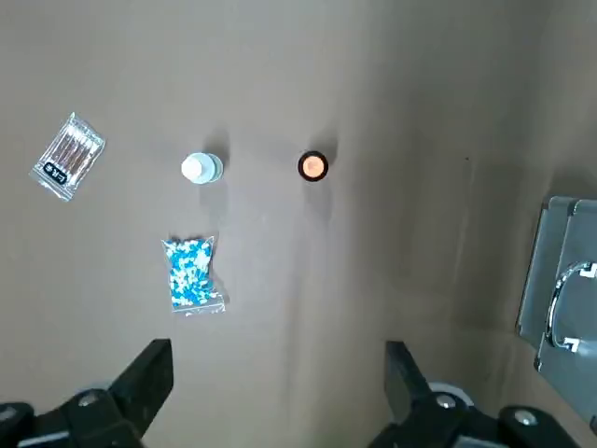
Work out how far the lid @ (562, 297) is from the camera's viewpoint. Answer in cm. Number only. 44.3
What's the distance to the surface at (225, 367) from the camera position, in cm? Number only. 65.9
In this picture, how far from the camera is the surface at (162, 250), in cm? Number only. 62.5
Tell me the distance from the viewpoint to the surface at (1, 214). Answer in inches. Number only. 24.4
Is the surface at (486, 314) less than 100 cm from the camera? Yes.
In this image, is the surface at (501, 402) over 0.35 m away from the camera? Yes.
